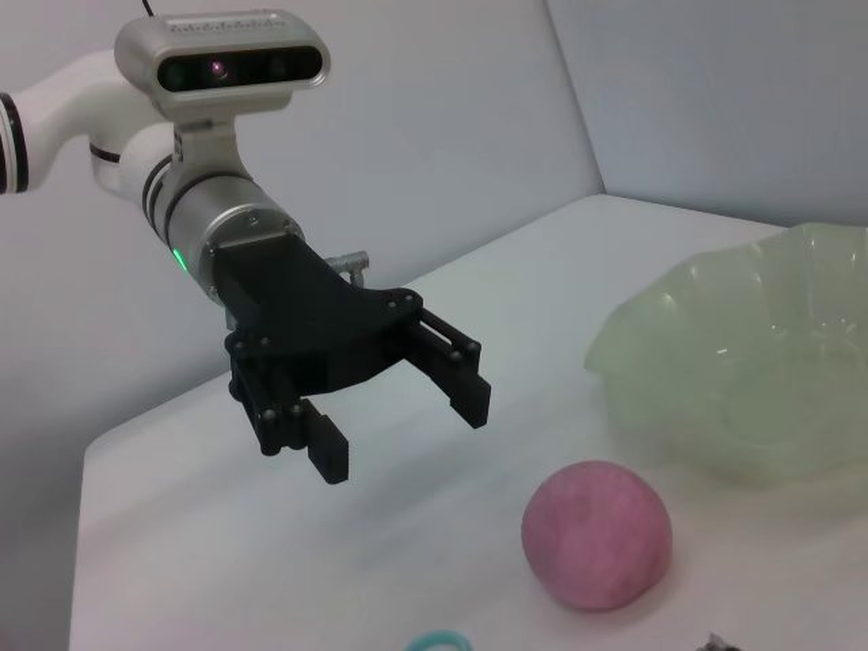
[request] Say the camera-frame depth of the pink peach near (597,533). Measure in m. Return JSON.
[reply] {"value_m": 0.358}
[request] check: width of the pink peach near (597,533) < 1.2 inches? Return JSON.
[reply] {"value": false}
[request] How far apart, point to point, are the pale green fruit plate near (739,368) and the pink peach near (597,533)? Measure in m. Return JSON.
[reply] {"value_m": 0.191}
